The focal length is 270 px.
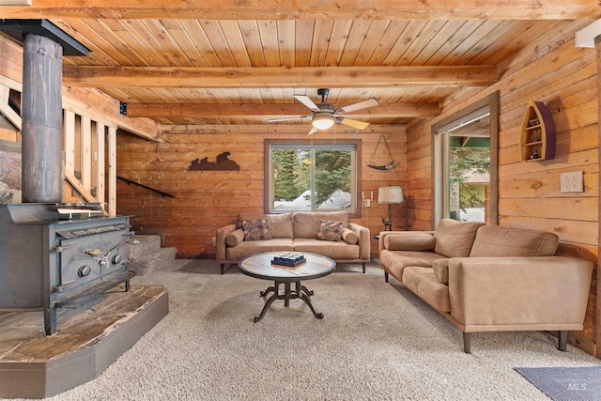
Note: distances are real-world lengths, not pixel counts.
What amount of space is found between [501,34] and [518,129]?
33.2 inches

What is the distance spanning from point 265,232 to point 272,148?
5.46 feet

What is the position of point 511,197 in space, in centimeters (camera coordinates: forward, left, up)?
(264, -204, 3)

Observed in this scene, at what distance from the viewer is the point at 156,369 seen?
174 centimetres

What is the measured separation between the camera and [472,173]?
4188mm

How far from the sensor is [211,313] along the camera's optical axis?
2.57m

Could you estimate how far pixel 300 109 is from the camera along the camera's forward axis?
4078 millimetres

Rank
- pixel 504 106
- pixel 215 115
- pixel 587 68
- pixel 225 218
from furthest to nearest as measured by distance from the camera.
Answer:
1. pixel 225 218
2. pixel 215 115
3. pixel 504 106
4. pixel 587 68

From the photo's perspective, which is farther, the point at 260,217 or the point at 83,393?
the point at 260,217

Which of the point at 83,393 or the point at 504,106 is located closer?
the point at 83,393

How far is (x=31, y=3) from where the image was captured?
168 cm

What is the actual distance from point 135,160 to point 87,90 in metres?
1.88

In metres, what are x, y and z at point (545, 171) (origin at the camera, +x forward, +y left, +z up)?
(2.28, -2.04, 0.24)

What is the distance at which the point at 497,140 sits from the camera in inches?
111

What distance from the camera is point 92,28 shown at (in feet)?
7.23

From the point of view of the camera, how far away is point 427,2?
1.67m

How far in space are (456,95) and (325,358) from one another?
3.52m

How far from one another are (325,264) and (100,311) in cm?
189

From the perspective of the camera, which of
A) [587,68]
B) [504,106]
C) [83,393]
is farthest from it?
[504,106]

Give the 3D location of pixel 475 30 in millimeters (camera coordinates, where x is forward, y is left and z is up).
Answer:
(2254, -1443, 1401)

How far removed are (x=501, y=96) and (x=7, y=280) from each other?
14.2 feet

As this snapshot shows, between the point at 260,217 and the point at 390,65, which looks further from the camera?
the point at 260,217

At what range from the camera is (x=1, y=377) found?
1483mm
